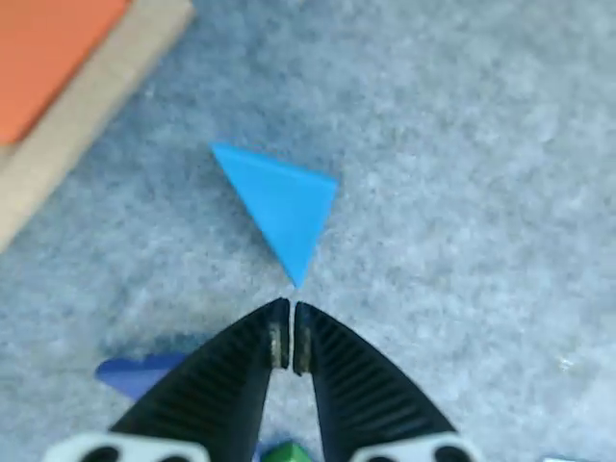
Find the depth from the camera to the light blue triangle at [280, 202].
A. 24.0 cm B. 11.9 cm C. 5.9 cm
B. 11.9 cm
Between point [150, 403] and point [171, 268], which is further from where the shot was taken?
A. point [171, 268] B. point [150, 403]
A. point [171, 268]
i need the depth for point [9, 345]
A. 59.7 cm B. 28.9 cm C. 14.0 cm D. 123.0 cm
C. 14.0 cm
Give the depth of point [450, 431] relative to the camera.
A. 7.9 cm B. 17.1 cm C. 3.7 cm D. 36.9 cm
A. 7.9 cm
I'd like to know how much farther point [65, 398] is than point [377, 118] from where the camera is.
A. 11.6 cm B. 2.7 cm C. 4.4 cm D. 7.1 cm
B. 2.7 cm
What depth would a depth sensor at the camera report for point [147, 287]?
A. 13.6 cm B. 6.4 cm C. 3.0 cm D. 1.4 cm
A. 13.6 cm
